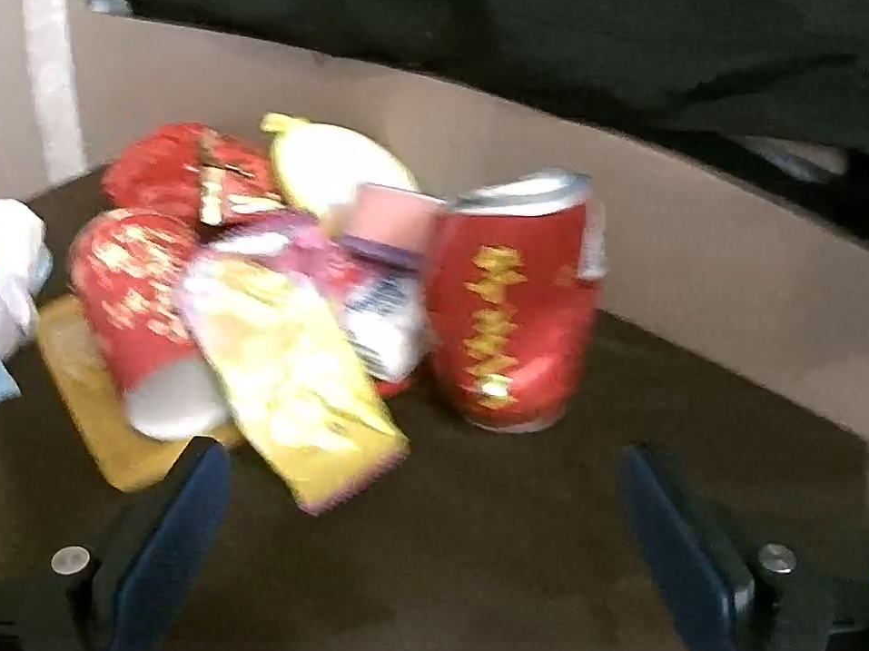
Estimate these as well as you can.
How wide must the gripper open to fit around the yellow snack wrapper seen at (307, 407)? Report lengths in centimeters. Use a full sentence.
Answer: Measured across, the yellow snack wrapper seen at (307, 407) comes to 5.1 cm.
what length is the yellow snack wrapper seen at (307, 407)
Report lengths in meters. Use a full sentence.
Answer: The estimate for the length of the yellow snack wrapper seen at (307, 407) is 0.103 m.
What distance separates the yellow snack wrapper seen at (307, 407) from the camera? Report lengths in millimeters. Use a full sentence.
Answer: The camera is separated from the yellow snack wrapper seen at (307, 407) by 197 mm.
